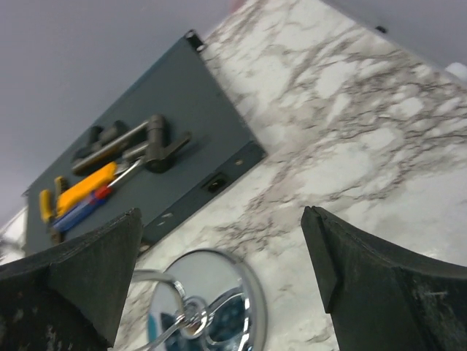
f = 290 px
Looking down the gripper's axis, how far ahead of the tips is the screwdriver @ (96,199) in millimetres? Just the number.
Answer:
162
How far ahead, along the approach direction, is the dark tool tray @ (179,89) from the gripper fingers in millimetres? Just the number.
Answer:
302
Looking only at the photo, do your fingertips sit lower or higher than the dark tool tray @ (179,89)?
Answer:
lower
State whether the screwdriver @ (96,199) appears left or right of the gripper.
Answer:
left
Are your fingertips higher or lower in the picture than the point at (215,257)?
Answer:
higher
